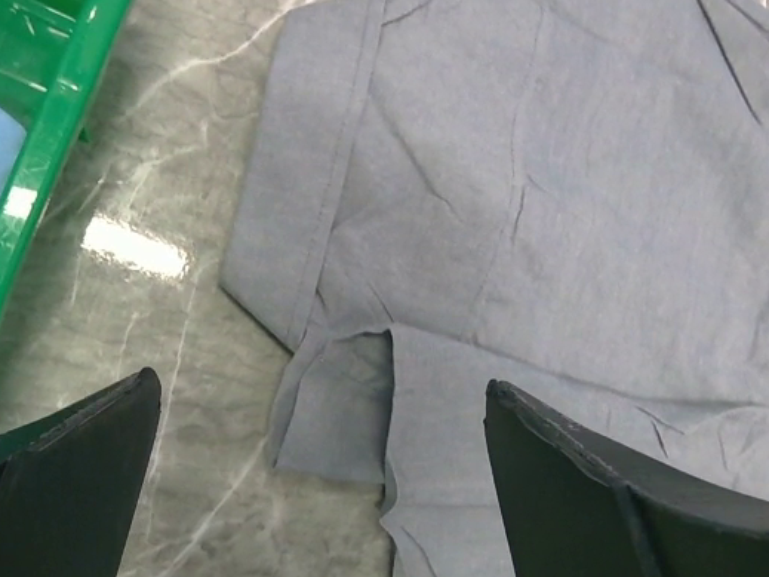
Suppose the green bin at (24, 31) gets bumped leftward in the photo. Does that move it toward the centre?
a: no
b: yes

a: no

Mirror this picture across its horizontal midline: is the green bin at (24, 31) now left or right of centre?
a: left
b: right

a: left

